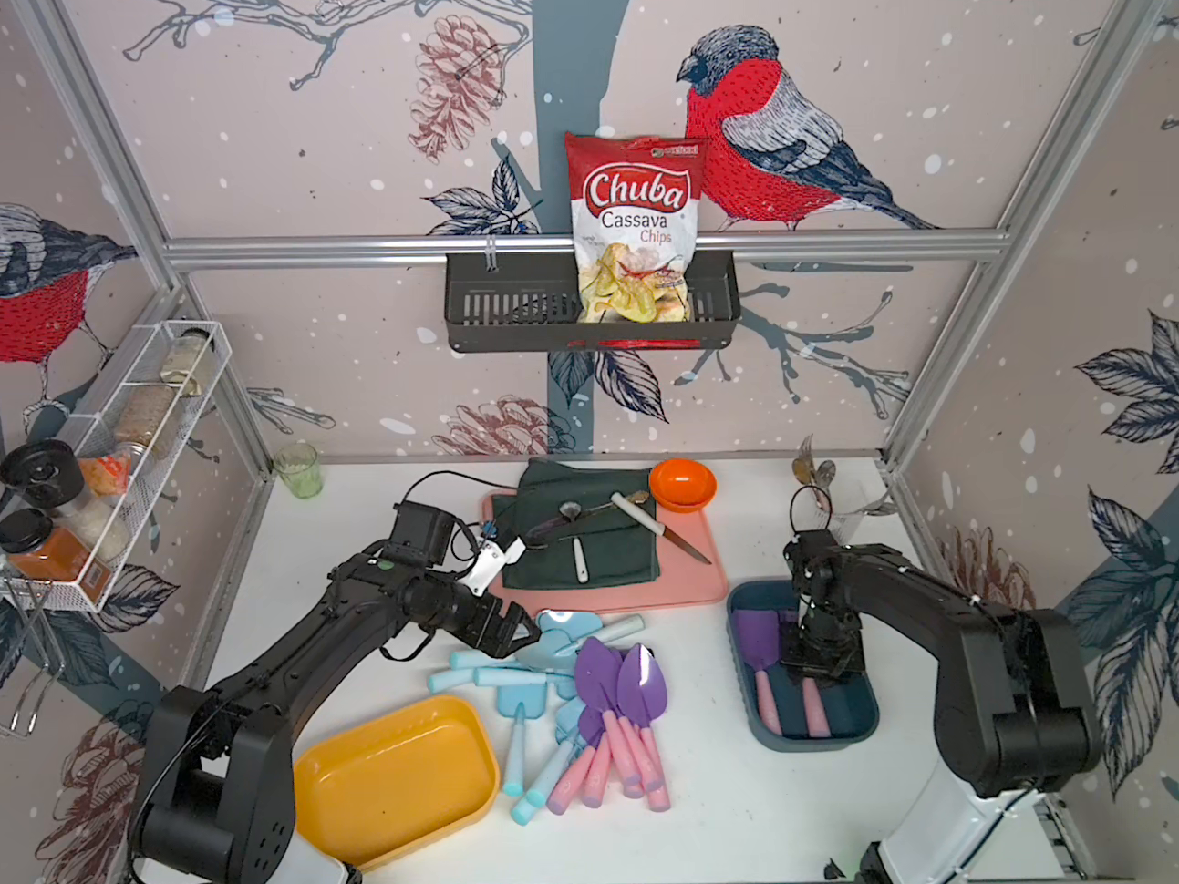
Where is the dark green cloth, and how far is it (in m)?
(598, 523), 1.126 m
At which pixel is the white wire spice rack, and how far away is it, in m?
(100, 472), 0.696 m
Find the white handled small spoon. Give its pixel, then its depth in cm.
(582, 572), 105.7 cm
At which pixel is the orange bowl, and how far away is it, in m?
(676, 484), 1.129 m
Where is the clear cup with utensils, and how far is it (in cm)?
(820, 477), 102.9 cm
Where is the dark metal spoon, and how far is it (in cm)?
(567, 510), 115.2 cm
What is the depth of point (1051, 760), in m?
0.49
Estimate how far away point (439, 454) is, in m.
1.28
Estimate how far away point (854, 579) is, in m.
0.69
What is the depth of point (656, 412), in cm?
123.1
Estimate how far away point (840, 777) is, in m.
0.86
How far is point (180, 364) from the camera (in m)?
0.86
